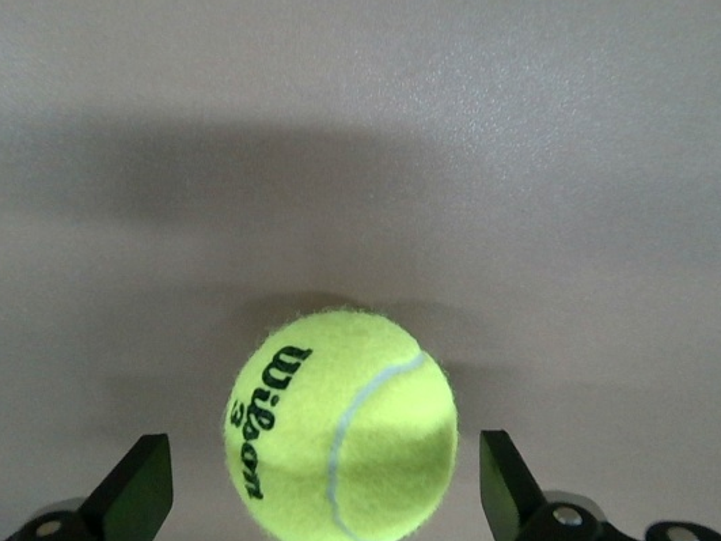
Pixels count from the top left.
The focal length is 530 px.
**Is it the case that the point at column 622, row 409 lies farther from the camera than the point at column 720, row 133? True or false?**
true

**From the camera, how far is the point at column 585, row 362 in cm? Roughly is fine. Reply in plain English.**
The camera is 18 cm from the point at column 585, row 362.

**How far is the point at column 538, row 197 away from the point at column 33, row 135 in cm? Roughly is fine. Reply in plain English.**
Approximately 16 cm.

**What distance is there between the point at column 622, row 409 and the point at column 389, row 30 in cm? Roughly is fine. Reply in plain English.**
~15 cm

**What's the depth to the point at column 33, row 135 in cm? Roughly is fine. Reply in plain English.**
17 cm from the camera.

